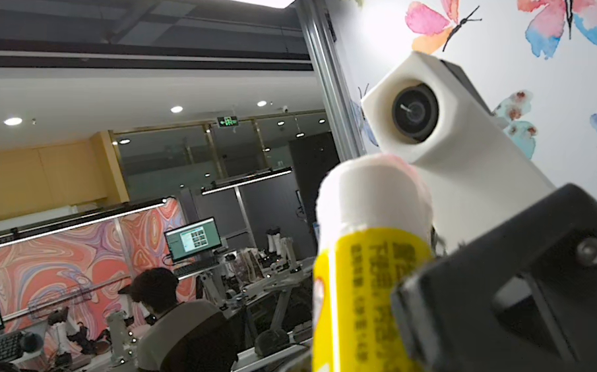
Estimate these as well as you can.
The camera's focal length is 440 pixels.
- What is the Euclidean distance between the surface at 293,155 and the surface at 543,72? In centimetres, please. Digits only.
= 47.6
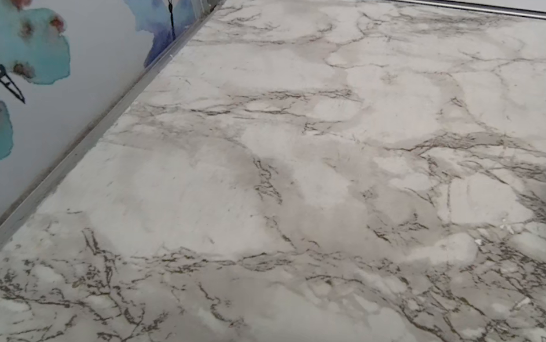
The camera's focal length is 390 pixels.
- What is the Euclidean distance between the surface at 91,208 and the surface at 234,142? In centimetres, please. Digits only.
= 9.5
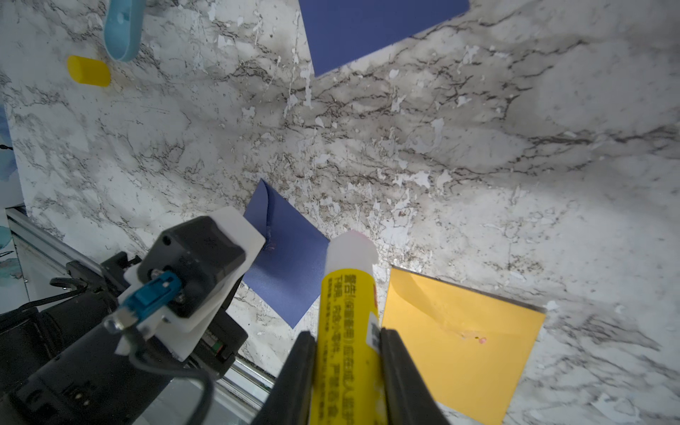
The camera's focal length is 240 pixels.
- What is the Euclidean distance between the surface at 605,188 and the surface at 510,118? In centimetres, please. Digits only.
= 6.7
